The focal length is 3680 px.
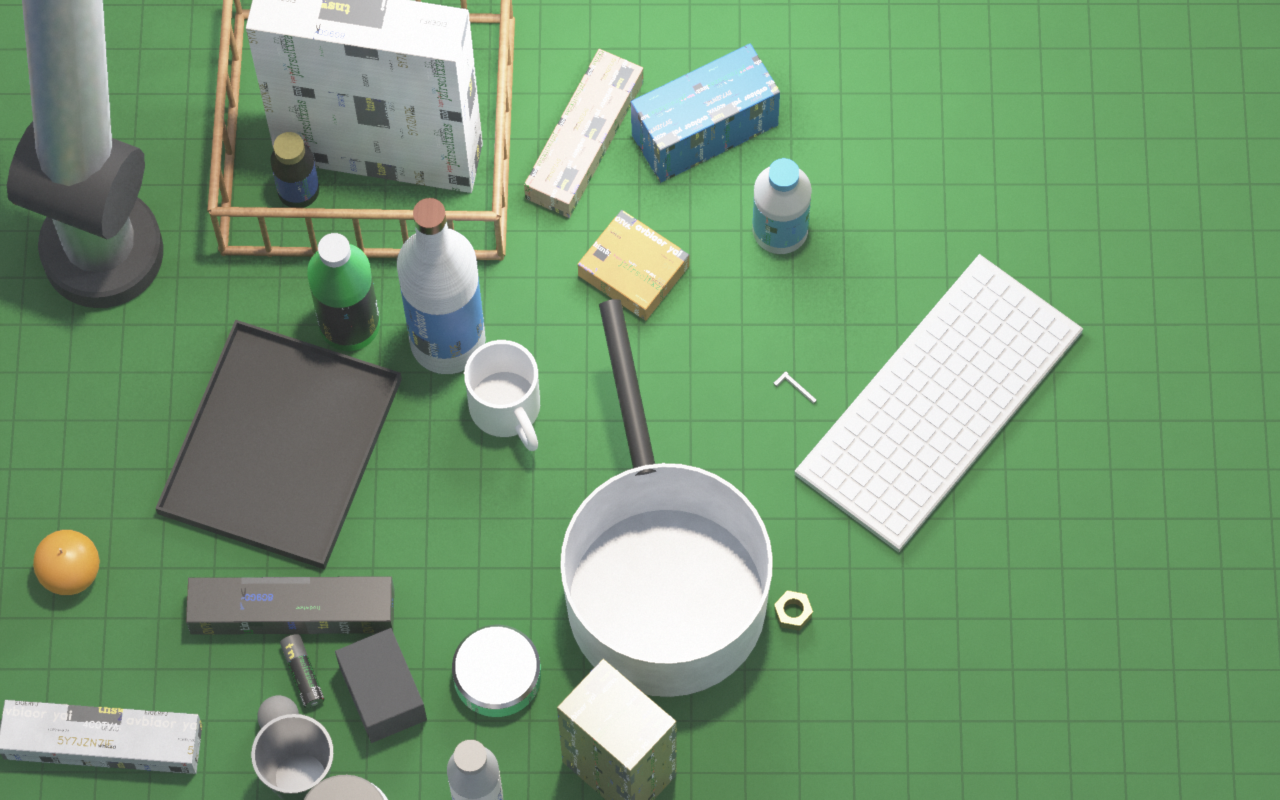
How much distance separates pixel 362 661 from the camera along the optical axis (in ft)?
11.522

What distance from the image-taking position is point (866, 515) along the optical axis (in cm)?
360.5

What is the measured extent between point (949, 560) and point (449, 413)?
1.696 ft

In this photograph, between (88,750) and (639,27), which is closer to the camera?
(88,750)

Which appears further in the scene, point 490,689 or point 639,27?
point 639,27

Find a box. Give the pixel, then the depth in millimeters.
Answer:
(617, 737), 3352 millimeters

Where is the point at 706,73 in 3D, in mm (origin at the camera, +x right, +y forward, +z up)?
(67, 3716, 330)

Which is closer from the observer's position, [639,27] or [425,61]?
[425,61]

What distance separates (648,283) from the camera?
3682 mm

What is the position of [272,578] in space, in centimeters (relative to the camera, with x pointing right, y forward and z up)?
(-35.6, 356.0, -17.3)

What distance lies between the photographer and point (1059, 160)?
376.2cm

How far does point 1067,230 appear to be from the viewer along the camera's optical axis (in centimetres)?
373.3

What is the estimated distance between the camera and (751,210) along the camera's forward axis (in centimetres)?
374.4

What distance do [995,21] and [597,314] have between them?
52.8 cm

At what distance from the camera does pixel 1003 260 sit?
3.721 m

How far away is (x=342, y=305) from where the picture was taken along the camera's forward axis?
3.583 meters

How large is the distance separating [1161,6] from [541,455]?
81.2cm

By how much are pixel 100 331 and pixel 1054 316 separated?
95.8 cm
